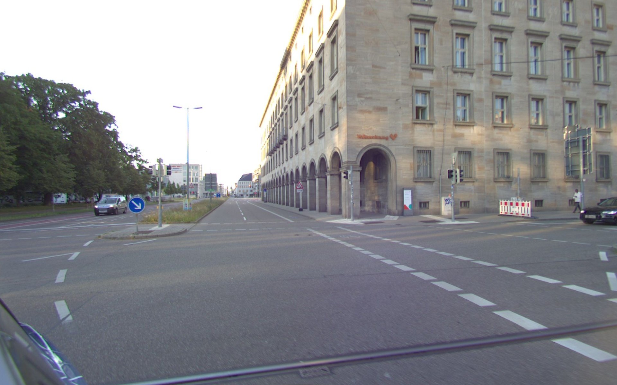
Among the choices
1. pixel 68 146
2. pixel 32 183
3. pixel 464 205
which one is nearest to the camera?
pixel 464 205

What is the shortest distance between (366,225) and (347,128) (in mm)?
6639

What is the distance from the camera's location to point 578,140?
23.0 metres

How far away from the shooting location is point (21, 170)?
31995 millimetres

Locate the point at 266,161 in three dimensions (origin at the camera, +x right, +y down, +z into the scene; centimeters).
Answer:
(-860, -671, 7363)

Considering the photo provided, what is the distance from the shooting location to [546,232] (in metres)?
13.7

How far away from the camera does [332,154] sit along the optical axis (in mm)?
24665

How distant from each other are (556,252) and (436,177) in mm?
15326

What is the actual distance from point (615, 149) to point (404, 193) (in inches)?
786

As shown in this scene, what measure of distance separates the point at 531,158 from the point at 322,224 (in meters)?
17.6

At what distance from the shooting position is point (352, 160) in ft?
71.0

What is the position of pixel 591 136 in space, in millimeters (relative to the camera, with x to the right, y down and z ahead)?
(19971, -3737, 22222)

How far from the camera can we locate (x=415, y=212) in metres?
22.6

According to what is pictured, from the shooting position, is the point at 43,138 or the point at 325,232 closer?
the point at 325,232

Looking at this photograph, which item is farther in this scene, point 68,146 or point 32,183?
point 68,146

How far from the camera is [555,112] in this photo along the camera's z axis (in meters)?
25.4

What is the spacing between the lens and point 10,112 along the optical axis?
2994 cm

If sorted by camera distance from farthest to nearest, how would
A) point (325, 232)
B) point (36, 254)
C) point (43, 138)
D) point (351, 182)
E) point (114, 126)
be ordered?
point (114, 126) → point (43, 138) → point (351, 182) → point (325, 232) → point (36, 254)

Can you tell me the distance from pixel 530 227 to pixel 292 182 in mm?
30057

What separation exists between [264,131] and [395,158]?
58.1 metres

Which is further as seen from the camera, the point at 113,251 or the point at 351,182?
the point at 351,182

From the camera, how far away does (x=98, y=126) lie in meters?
50.1

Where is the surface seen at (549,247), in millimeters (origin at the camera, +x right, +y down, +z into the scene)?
(6984, 1562, 9132)
